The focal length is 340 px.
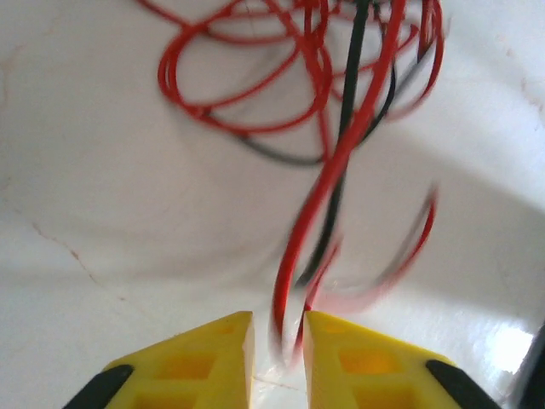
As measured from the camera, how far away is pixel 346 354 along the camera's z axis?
2.78 inches

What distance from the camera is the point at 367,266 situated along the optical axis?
156mm

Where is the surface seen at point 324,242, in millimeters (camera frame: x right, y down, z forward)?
(23, 17, 151)

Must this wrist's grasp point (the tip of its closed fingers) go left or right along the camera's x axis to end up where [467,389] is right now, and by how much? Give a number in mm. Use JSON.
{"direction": "right", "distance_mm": 31}

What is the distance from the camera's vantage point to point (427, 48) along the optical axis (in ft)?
0.633

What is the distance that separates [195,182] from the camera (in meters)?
0.138

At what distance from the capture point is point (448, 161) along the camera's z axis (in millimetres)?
183

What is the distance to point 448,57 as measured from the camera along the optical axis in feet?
0.647

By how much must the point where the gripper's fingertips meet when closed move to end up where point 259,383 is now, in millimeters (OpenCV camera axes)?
(-7, 36, 38)

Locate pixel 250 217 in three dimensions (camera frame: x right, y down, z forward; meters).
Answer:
(-0.009, 0.006, 0.143)

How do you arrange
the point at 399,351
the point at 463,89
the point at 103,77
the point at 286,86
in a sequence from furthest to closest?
the point at 463,89
the point at 286,86
the point at 103,77
the point at 399,351

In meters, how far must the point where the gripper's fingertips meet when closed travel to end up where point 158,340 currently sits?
0.056

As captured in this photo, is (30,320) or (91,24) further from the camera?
(91,24)

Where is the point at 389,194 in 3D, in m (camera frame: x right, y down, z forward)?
(0.058, -0.005, 0.167)

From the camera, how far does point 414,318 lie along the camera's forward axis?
0.159 metres

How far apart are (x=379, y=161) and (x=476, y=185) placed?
64 mm

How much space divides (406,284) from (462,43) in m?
0.152

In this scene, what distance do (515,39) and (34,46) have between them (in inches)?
10.76

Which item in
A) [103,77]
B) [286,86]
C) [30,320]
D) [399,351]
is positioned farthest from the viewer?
[286,86]

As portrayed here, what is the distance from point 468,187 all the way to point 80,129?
7.56 inches

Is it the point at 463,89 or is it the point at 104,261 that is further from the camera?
the point at 463,89

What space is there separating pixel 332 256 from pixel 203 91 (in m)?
0.093

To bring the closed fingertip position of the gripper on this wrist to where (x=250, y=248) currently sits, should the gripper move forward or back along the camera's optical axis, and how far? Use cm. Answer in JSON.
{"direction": "forward", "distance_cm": 4.7}

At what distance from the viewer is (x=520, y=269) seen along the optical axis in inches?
7.30

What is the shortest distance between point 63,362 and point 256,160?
0.104 meters

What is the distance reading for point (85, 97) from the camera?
131 millimetres

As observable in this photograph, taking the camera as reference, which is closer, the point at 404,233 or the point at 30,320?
the point at 30,320
